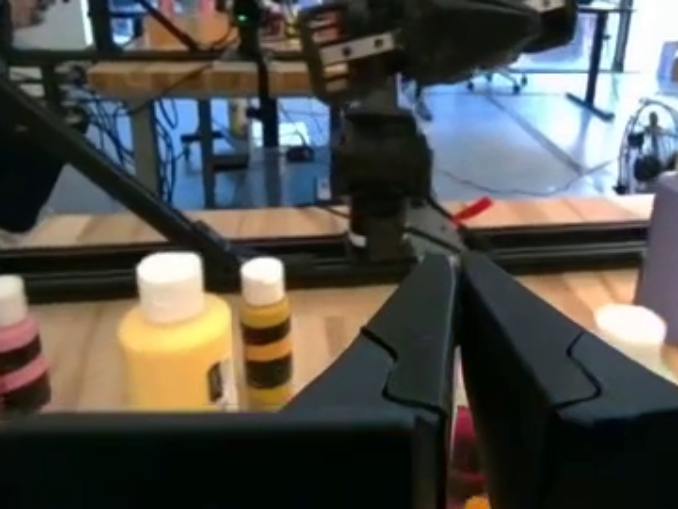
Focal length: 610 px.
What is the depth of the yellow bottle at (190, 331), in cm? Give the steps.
Actual span ≈ 4.7 cm
Edge pixels: (119, 331), (230, 331)
Apparent span = 230 − 119 = 111 px
Distance = focal length × actual span / apparent span = 610 × 4.7 / 111 = 25.8 cm
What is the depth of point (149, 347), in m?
0.261
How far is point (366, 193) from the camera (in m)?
0.557
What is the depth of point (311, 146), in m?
2.831
